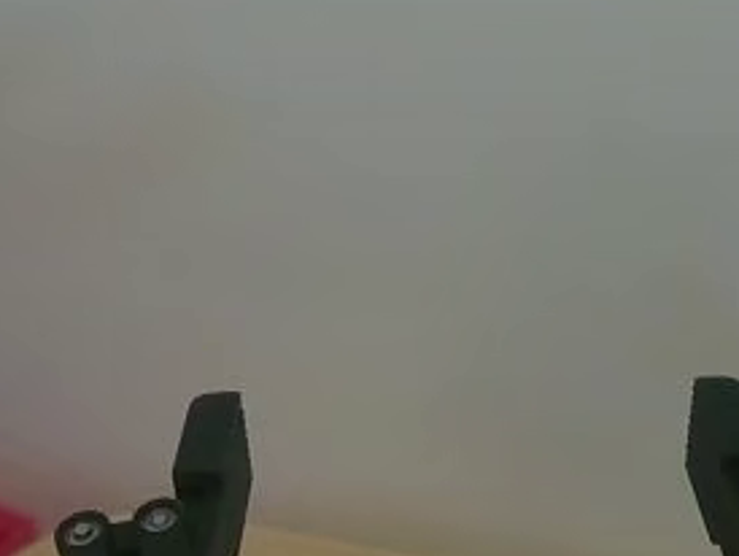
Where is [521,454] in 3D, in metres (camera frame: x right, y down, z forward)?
(0.059, 0.067, 0.416)

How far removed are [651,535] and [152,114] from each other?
0.249m

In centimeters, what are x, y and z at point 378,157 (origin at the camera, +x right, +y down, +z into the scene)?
(0.4, -4.4, 38.3)

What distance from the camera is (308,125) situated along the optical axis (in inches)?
15.15

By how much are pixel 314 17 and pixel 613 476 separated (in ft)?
0.673

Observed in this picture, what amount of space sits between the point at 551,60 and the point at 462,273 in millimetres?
86

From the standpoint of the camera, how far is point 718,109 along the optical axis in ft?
1.138

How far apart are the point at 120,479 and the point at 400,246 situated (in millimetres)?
170

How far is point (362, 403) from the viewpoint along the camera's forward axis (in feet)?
1.393

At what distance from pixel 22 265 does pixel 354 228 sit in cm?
14.2

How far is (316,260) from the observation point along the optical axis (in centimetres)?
40.5

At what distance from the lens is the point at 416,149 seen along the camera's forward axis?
378 millimetres

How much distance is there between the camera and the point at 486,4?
35.2 cm

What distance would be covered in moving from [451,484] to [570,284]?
0.324ft

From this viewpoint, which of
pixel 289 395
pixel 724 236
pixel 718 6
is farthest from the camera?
pixel 289 395

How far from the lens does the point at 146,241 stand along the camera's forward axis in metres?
0.421

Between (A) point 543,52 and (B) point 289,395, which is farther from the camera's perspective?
(B) point 289,395

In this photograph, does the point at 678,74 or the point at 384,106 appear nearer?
the point at 678,74

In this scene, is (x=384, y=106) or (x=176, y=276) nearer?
(x=384, y=106)

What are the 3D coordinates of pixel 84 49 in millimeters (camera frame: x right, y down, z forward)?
(-106, -85, 395)

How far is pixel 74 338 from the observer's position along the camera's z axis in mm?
447

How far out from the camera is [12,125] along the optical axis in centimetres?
41.5

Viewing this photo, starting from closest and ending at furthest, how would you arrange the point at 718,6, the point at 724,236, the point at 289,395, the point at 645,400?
the point at 718,6, the point at 724,236, the point at 645,400, the point at 289,395
